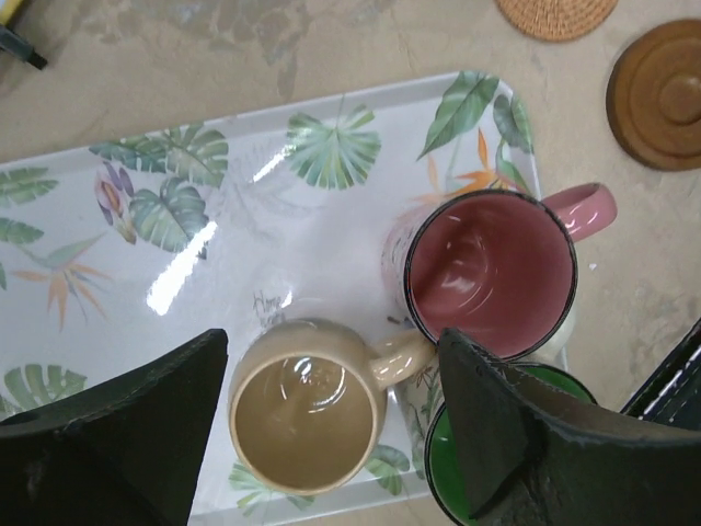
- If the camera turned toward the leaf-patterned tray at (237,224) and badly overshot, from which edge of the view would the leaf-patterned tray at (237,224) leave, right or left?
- right
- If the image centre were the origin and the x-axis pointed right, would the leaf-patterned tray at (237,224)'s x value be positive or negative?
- negative
